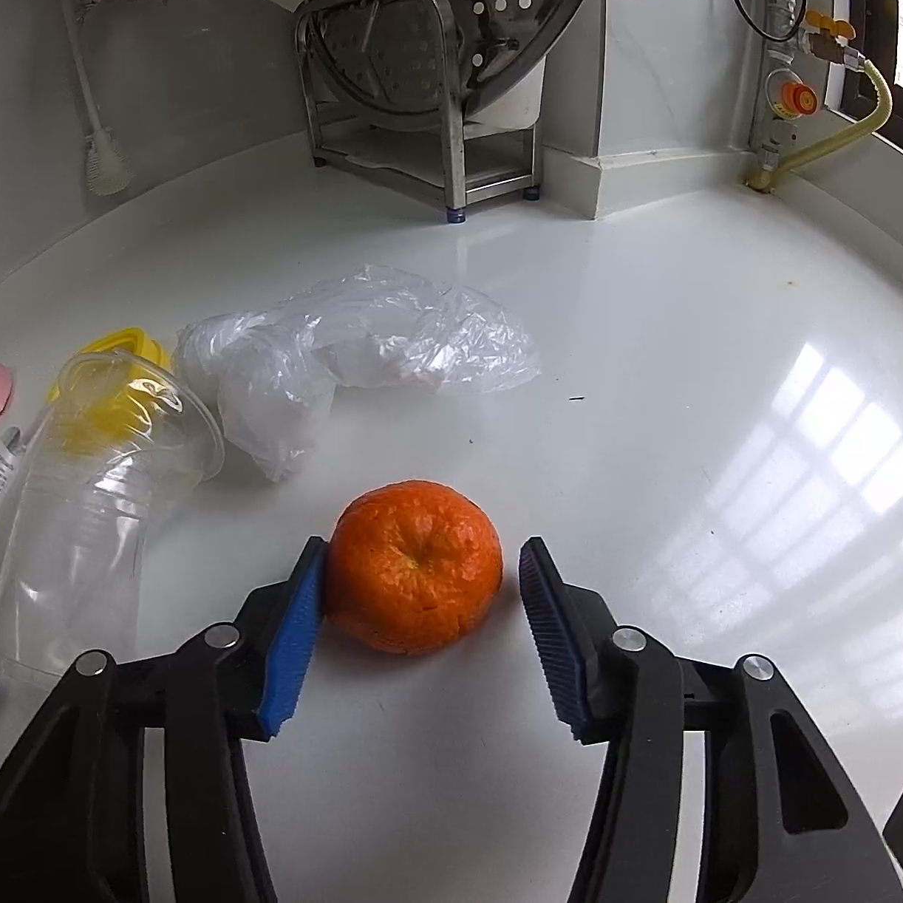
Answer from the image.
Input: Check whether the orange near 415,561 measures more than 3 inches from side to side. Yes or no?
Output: No.
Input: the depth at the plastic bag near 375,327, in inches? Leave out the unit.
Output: 4.8
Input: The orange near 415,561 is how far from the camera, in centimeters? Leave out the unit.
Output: 10.1
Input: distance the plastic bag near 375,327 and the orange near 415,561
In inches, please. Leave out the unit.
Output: 2.5
